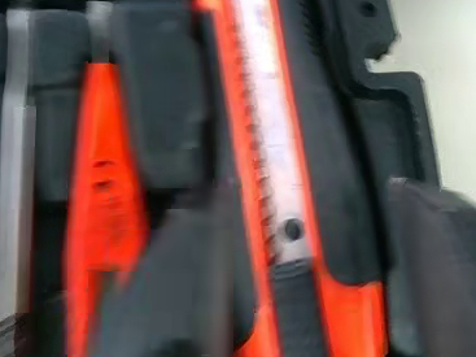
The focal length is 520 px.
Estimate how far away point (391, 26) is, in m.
0.131
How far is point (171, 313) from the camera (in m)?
0.068
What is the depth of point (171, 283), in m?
0.073
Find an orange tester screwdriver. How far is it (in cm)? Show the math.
Position in the image: (107, 238)
Edge pixels: (72, 198), (144, 205)
Apparent size = √((144 − 72)² + (205 − 198)²) = 72 px
Actual size ≈ 1.6 cm
Distance from the camera = focal length × actual size ÷ apparent size = 520 × 1.6 ÷ 72 = 11.6 cm
